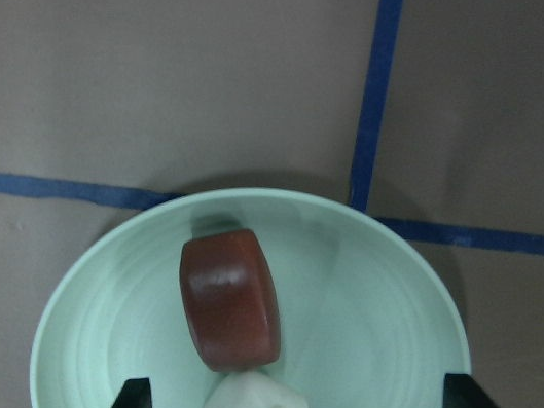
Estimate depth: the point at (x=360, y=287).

about 22.4cm

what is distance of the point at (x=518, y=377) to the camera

about 24.7cm

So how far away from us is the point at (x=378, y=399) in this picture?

about 24.1cm

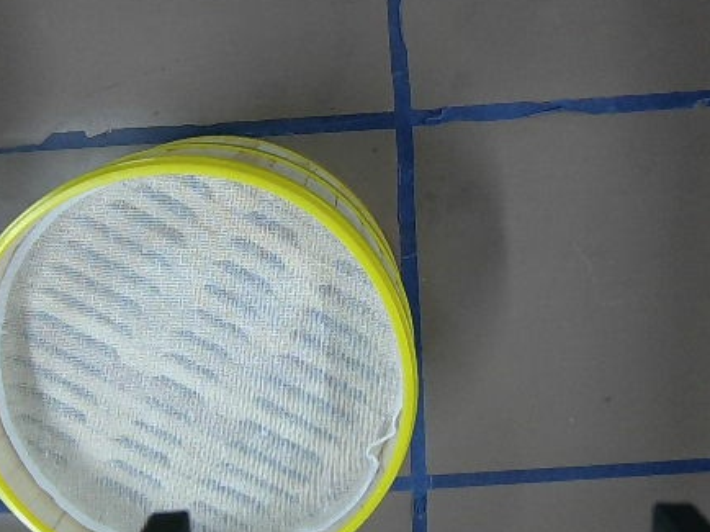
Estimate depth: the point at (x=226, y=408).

about 40.4cm

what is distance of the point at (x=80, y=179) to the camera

about 34.2cm

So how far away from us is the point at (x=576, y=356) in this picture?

about 48.4cm

